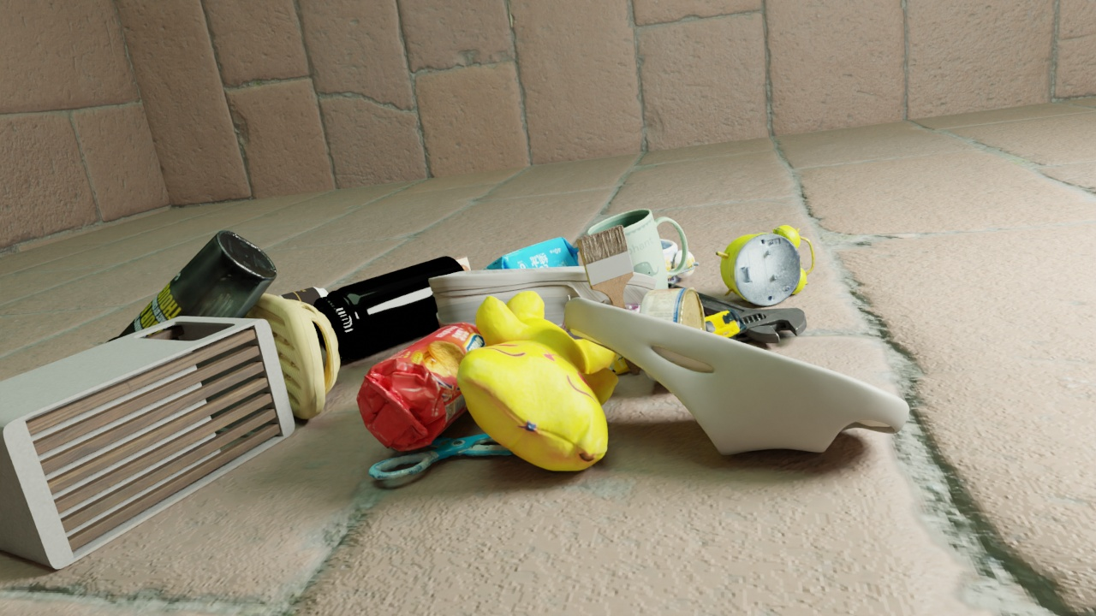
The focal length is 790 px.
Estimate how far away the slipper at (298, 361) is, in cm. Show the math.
Opposite edges: (263, 294), (320, 413)
Actual size parallel to the image plane ~ 14.1 cm
Size in pixels = sqrt((320 - 263)**2 + (413 - 294)**2) = 132 px
Depth = focal length * actual size / size in pixels = 790 * 14.1 / 132 = 84.4 cm
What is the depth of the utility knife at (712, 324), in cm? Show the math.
Opposite edges: (611, 366), (740, 322)
Actual size parallel to the image plane ~ 13.4 cm
Size in pixels = sqrt((740 - 611)**2 + (366 - 322)**2) = 136 px
Depth = focal length * actual size / size in pixels = 790 * 13.4 / 136 = 77.8 cm
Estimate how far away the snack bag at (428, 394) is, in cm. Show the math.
Opposite edges: (360, 414), (483, 344)
Actual size parallel to the image plane ~ 12.3 cm
Size in pixels = sqrt((483 - 360)**2 + (414 - 344)**2) = 142 px
Depth = focal length * actual size / size in pixels = 790 * 12.3 / 142 = 68.4 cm
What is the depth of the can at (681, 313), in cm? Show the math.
Opposite edges: (687, 288), (687, 369)
Actual size parallel to the image plane ~ 7.4 cm
Size in pixels = 369 - 288 = 81 px
Depth = focal length * actual size / size in pixels = 790 * 7.4 / 81 = 72.2 cm
